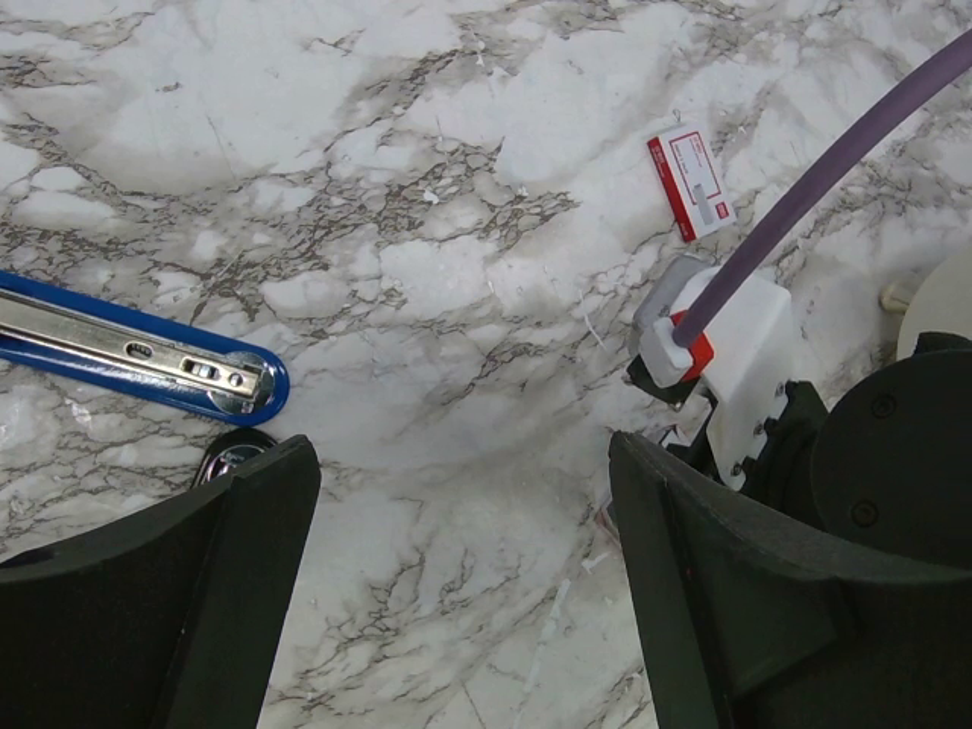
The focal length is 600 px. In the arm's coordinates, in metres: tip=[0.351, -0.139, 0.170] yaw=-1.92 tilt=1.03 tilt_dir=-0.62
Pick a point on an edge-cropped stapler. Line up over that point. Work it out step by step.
Edge-cropped stapler: at (135, 351)
Spot straight below the gripper: (348, 439)
Error right in the image ≈ -0.089 m
Error up in the image ≈ 0.036 m
Image right, in the arm's axes = (cos(yaw), sin(yaw)) = (cos(-1.92), sin(-1.92)) = (-0.342, -0.940)
Image up, in the arm's axes = (-sin(yaw), cos(yaw)) = (0.940, -0.342)
Move = error right × image right + error up × image up = -0.089 × (-0.342, -0.940) + 0.036 × (0.940, -0.342) = (0.064, 0.071) m
Target = tip + move = (0.351, -0.139) + (0.064, 0.071) = (0.415, -0.068) m
Length of the move = √(0.064² + 0.071²) = 0.096 m
Lined up before the move (within 0.02 m)? 0.096 ≥ 0.02, so no
